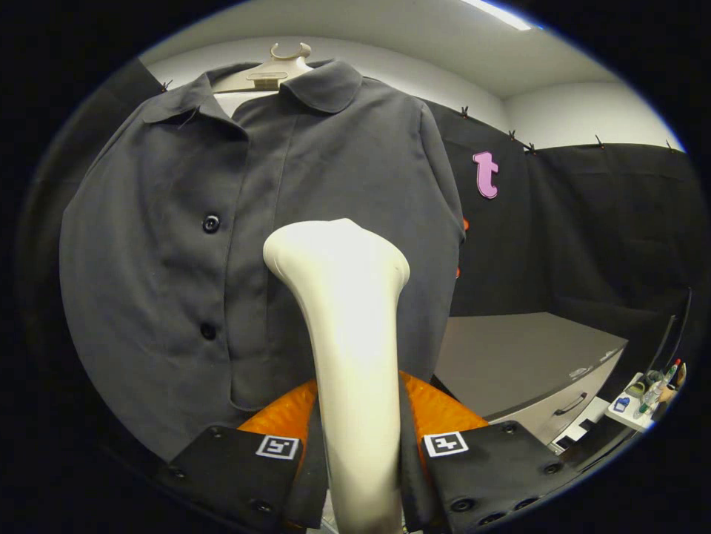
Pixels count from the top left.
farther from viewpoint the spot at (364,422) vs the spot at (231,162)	spot at (231,162)
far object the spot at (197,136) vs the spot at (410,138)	spot at (410,138)
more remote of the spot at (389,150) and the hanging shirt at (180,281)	spot at (389,150)
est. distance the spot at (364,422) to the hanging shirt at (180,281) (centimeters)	17
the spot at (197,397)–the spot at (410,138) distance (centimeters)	35
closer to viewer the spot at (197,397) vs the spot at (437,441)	spot at (437,441)
